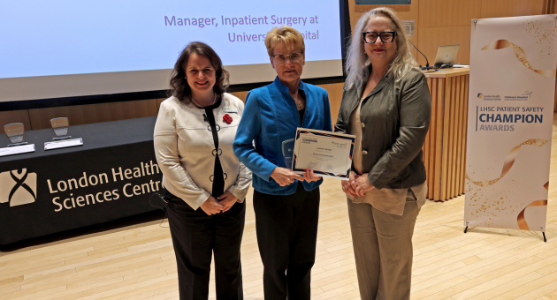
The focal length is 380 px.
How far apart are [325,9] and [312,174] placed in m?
3.77

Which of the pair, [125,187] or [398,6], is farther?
[398,6]

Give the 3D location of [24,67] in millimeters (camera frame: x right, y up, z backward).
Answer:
(-2299, 748, -3398)

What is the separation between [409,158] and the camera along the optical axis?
5.05 feet

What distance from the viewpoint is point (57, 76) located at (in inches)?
139

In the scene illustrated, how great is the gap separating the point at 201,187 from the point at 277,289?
590 millimetres

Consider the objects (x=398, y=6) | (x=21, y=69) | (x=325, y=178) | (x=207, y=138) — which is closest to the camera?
(x=207, y=138)

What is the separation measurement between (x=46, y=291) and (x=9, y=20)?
7.72ft

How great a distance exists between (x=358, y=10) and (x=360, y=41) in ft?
14.2

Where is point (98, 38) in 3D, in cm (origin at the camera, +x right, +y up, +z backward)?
(-173, 108, -361)

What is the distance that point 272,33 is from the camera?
152cm

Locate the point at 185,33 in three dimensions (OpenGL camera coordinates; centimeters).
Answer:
(-99, 124, -399)

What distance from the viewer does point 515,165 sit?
9.43 feet

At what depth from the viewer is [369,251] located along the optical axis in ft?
5.92

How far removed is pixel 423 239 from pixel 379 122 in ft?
5.91

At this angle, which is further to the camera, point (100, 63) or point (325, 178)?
point (325, 178)

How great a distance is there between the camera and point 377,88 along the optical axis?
158 cm

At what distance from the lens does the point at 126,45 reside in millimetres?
3721

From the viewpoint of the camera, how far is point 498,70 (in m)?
2.82

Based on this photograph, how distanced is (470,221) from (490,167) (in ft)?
1.57

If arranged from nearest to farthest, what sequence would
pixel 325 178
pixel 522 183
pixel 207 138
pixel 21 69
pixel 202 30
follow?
pixel 207 138, pixel 522 183, pixel 21 69, pixel 202 30, pixel 325 178

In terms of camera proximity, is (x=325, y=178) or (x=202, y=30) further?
(x=325, y=178)

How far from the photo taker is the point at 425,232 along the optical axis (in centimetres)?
310
